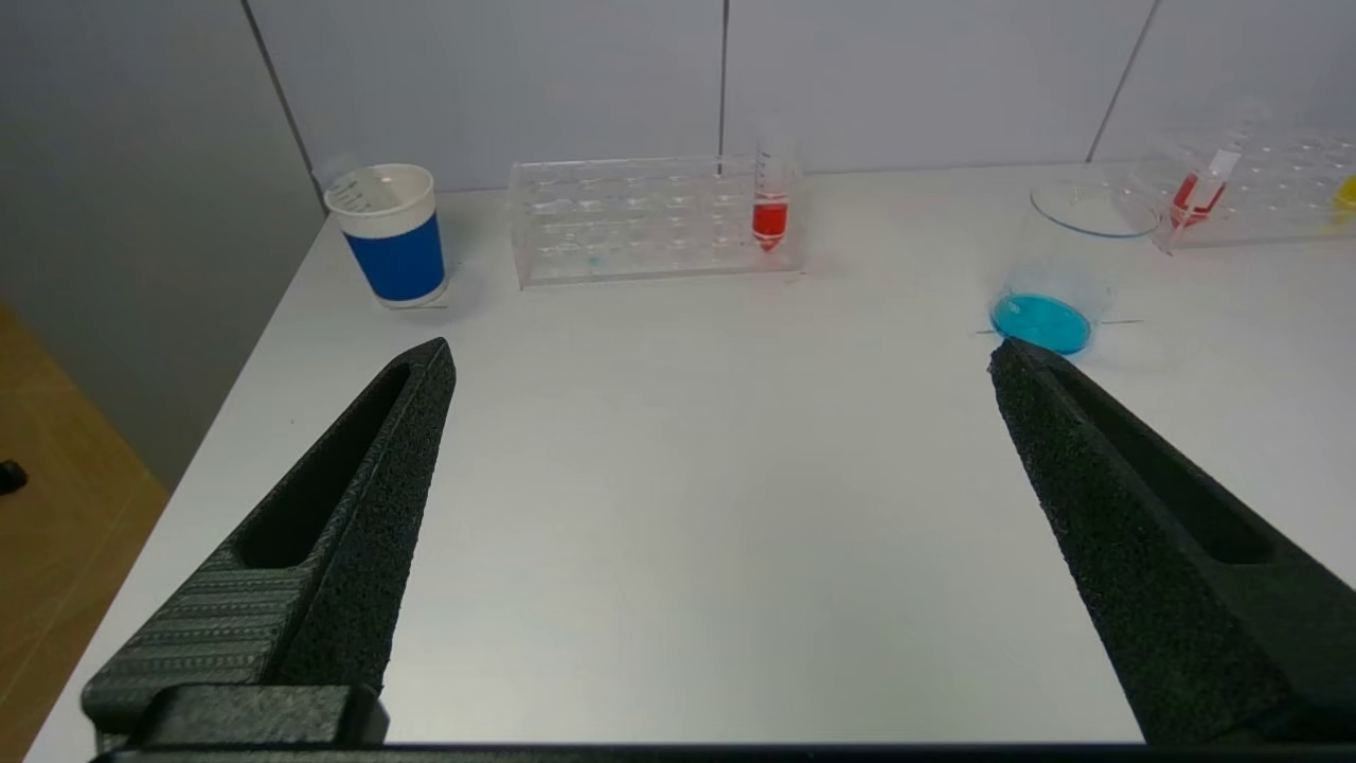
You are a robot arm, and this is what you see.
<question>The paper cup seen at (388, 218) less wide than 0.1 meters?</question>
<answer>yes</answer>
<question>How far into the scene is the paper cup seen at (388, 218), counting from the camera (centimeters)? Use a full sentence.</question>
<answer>The distance between the lens and the paper cup seen at (388, 218) is 48.5 centimeters.</answer>
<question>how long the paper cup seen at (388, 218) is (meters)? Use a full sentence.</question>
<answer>The span of the paper cup seen at (388, 218) along its longest direction is 0.111 meters.</answer>
